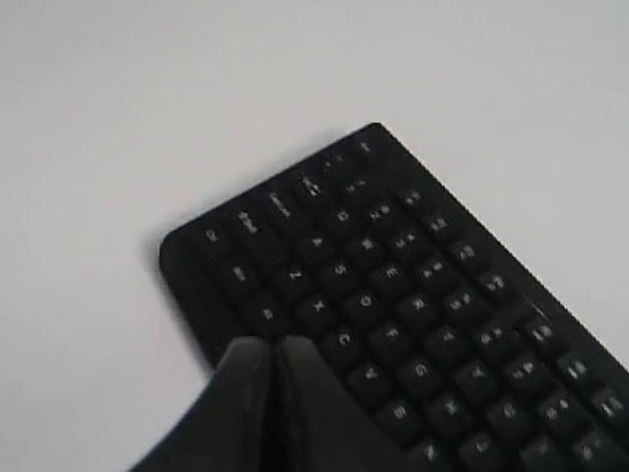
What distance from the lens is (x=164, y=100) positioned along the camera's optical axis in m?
0.413

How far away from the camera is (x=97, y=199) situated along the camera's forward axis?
371 millimetres

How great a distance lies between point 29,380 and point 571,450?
228 millimetres

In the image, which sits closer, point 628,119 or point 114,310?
point 114,310

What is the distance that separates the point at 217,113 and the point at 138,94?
4.9 cm

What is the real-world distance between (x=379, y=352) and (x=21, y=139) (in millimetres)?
231

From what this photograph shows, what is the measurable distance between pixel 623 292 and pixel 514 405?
0.316ft

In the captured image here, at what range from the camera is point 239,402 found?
9.1 cm

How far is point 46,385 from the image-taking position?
31.4cm

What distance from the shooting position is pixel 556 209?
15.19 inches

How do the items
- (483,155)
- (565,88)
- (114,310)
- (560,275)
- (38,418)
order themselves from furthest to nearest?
(565,88) → (483,155) → (560,275) → (114,310) → (38,418)

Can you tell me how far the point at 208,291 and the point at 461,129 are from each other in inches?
7.04

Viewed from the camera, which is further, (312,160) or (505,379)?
(312,160)

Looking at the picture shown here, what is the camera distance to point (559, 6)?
47.8cm

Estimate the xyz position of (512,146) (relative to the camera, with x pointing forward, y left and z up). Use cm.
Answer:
(40.9, -10.9, 5.0)

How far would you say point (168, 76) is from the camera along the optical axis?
16.66 inches

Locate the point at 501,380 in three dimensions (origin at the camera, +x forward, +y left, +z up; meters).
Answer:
(0.310, -0.077, -0.060)

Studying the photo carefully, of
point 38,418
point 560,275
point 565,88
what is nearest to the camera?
point 38,418

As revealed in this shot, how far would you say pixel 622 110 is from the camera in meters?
0.429

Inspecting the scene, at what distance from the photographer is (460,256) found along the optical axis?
1.119 feet

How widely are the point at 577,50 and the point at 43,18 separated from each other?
333 millimetres

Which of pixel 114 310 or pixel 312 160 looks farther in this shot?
pixel 312 160

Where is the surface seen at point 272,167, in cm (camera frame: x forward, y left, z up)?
(39.0, 2.3, 3.7)
